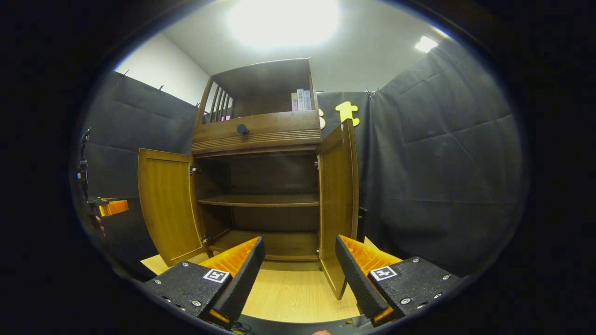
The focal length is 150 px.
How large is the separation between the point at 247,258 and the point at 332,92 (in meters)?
1.518

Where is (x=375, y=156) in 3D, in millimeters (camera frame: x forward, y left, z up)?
(1046, -593, 128)

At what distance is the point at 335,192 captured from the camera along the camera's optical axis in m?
0.333

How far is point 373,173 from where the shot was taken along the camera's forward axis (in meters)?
1.061

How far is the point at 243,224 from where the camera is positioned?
34.54 inches

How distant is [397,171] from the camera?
0.824m

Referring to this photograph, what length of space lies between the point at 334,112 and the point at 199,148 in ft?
3.677

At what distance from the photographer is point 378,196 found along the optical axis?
0.976 metres

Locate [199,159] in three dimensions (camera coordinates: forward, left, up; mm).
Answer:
(561, 443, 57)

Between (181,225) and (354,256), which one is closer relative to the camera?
(354,256)

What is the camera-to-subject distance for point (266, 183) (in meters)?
0.842

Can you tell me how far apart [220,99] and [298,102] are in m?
0.461

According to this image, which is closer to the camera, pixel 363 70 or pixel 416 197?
pixel 416 197

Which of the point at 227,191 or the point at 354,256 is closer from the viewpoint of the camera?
the point at 354,256

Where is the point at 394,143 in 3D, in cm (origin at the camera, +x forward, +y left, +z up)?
(85.9, -65.2, 21.5)

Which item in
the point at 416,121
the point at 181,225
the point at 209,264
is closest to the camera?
the point at 209,264

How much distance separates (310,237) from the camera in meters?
0.752

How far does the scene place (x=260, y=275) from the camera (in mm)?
490

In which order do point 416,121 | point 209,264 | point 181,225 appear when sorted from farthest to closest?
point 416,121
point 181,225
point 209,264

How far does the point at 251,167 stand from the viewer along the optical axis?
84.6cm

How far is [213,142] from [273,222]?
24.75 inches

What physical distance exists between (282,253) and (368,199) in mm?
825

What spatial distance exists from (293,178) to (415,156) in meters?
0.755
